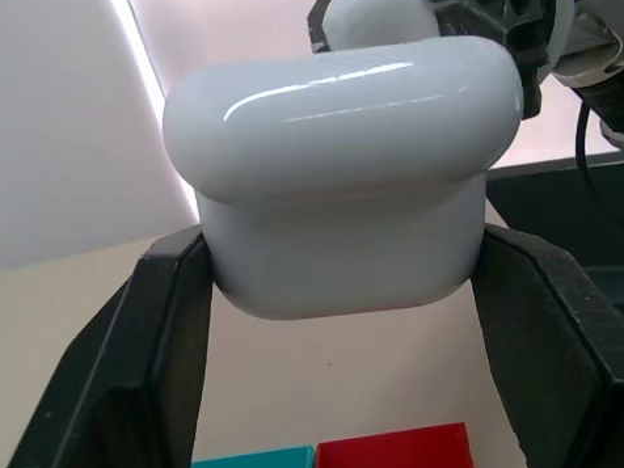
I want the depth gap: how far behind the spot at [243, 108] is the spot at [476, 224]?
The spot at [476, 224] is 2.0 cm farther back.
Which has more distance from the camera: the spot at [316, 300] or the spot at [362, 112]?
The spot at [316, 300] is further.
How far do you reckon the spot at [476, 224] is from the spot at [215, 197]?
The distance is about 4.5 cm.
